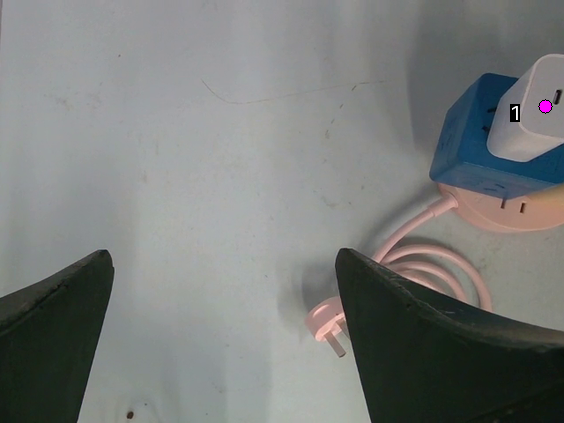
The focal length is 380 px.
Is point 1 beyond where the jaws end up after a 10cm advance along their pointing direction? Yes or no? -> no
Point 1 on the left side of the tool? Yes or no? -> no
